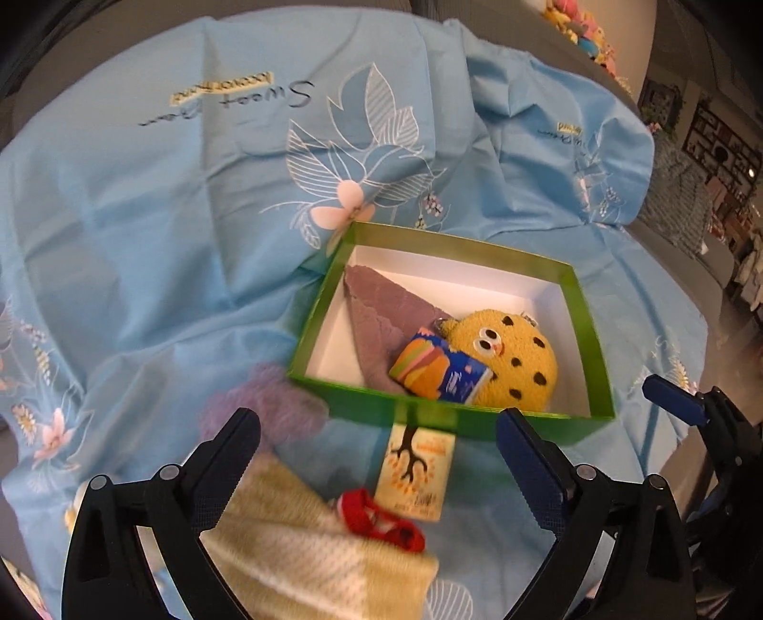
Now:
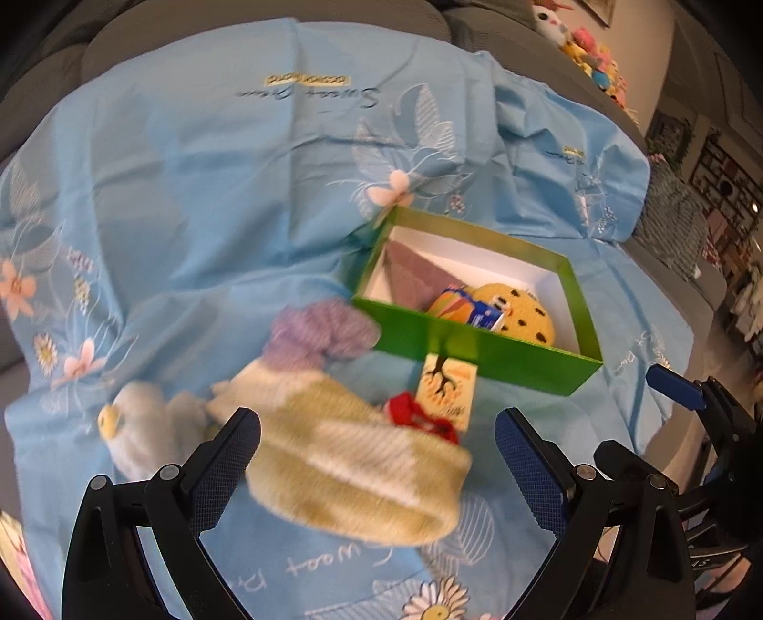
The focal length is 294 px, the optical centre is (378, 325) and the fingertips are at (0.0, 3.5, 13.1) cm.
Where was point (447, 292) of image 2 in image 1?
[417, 339]
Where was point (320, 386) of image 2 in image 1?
[264, 480]
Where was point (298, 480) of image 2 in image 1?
[246, 590]
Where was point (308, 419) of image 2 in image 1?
[250, 525]
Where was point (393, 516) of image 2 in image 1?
out of view
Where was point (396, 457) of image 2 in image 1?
[344, 575]
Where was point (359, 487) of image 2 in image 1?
[305, 604]
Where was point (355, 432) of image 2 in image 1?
[301, 542]
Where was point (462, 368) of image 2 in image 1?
[436, 442]
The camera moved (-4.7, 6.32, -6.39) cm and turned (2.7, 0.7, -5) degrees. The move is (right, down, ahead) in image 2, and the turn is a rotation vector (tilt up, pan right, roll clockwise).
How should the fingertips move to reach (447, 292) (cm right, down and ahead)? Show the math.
Match in image 1: (417, 339)
Lens distortion: small
Corrected for the turn = (417, 339) rotated by (-2.7, -0.7, 5) degrees = (412, 356)
Disparity in y = 356 - 292 = 64 px
Pixels from centre = 356 - 325 = 31 px
Depth = (focal length * move down - pixels from centre * move ahead) / disparity = (294 * 6.32 - 31 * (-6.39)) / 64 = (1858.08 - (-198.09)) / 64 = 2056.17 / 64 = 32.1 cm
Right of the camera: about 7.7 cm
Down from the camera: about -3.7 cm
From the fingertips = (right, down, depth) - fingertips = (7.7, -3.7, 32.1) - (0.0, 3.5, 13.1) = (7.7, -7.2, 19.0) cm
Between the fingers? no
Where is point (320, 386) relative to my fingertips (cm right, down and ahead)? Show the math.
Match in image 1: (264, 480)
Lens distortion: too large to triangulate
Estimated depth: about 24.3 cm
Right of the camera: about -4.9 cm
Down from the camera: about 5.2 cm
From the fingertips = (right, down, depth) - fingertips = (-4.9, 5.2, 24.3) - (0.0, 3.5, 13.1) = (-4.9, 1.7, 11.2) cm
Between the fingers? no
